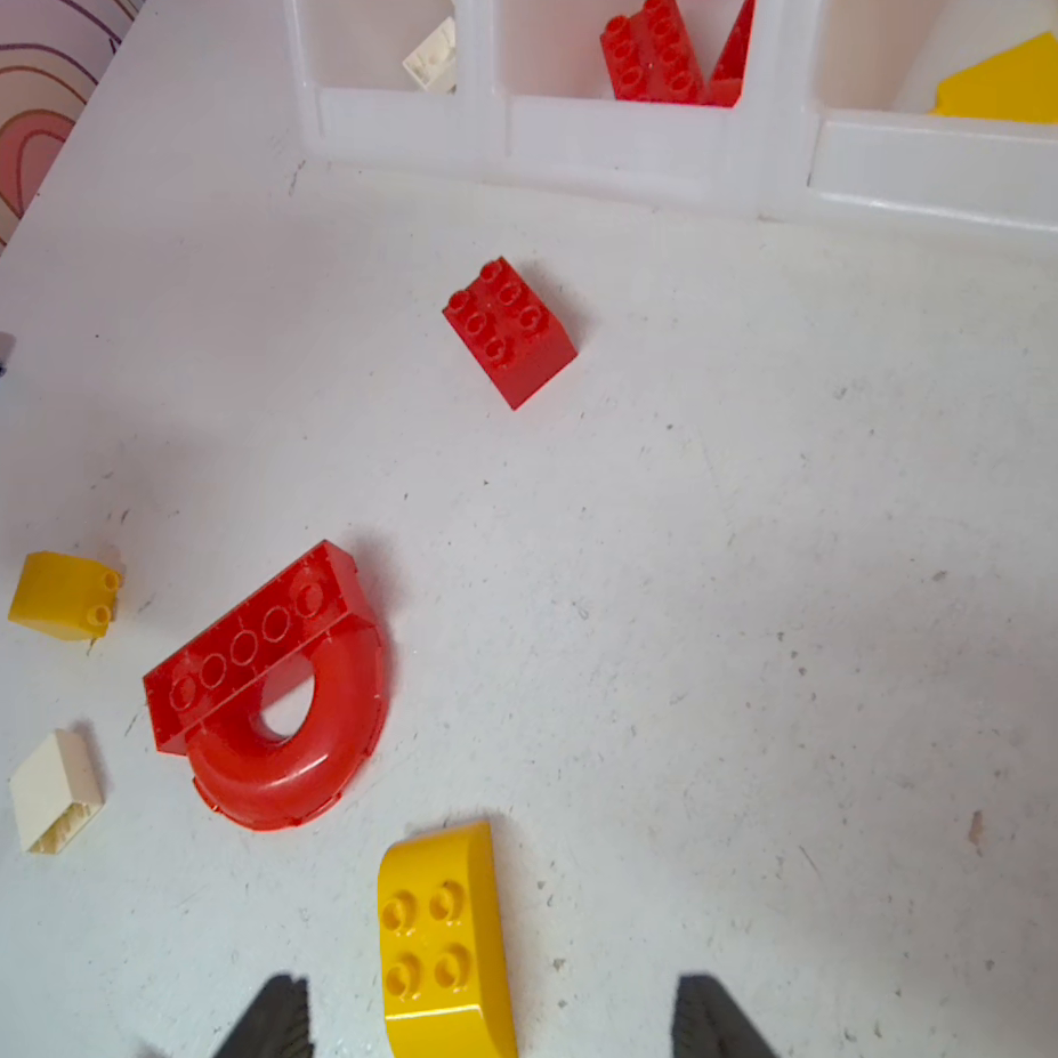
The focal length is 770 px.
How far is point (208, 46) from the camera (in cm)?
56.1
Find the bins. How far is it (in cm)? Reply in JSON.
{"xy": [623, 136], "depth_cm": 26.8}
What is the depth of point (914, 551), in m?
0.22
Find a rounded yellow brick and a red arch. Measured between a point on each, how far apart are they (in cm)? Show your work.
Rounded yellow brick: pixel (450, 949), depth ~ 21.9 cm
Red arch: pixel (279, 704), depth ~ 30.8 cm
Gap in the image plane ~ 8.9 cm
Depth gap = 30.8 - 21.9 = 8.9 cm
Straight-line distance = sqrt(gap in the image plane**2 + depth gap**2) = sqrt(8.9**2 + 8.9**2) = 12.6 cm
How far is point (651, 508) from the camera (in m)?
0.26
